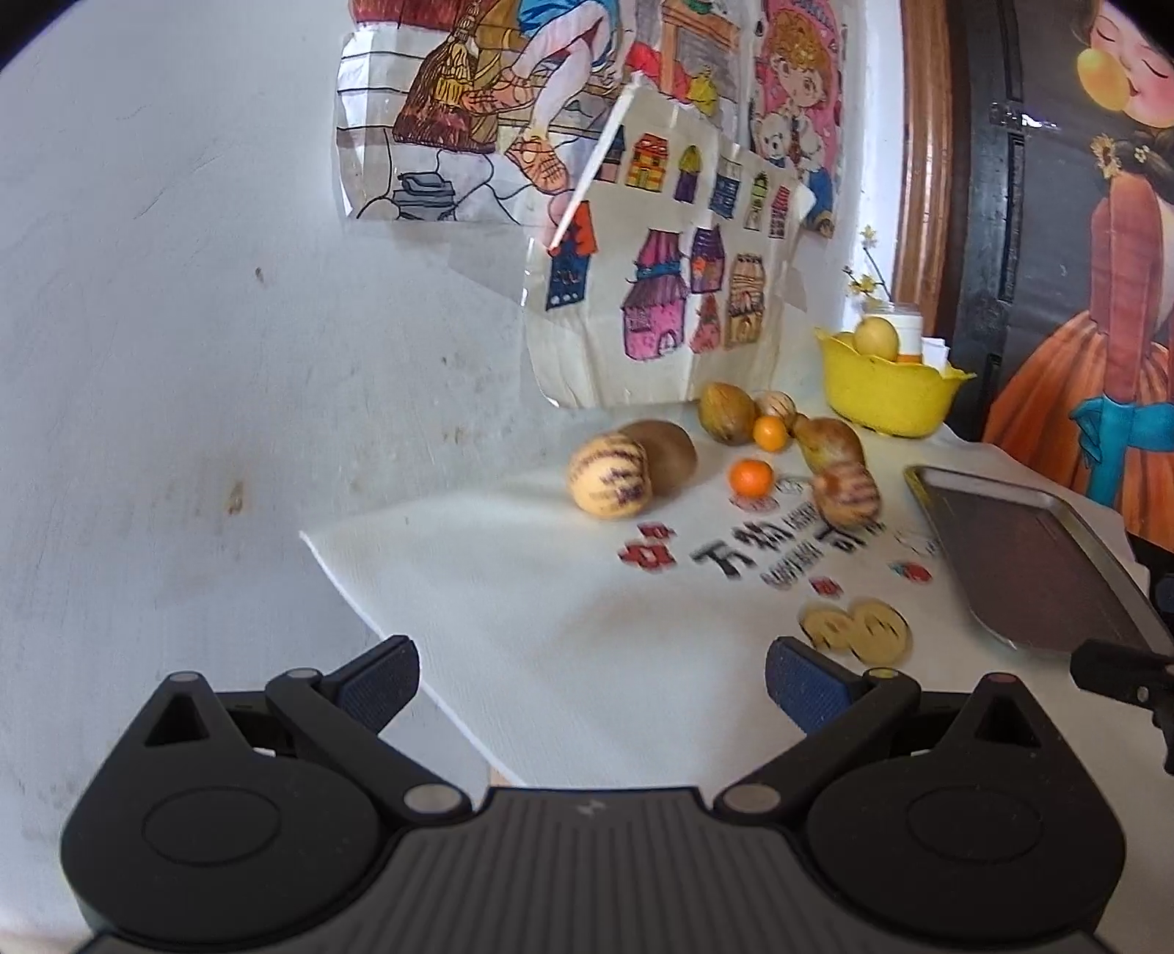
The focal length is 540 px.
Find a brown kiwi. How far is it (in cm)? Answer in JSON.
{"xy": [665, 457], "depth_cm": 36.2}
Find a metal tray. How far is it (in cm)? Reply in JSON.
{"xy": [1028, 558], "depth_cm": 33.3}
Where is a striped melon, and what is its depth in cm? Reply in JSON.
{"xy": [607, 478], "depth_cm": 31.5}
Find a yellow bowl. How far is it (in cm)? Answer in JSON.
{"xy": [885, 393], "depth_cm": 55.3}
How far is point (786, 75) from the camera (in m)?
0.436
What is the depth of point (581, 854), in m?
0.050
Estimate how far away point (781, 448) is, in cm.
49.1
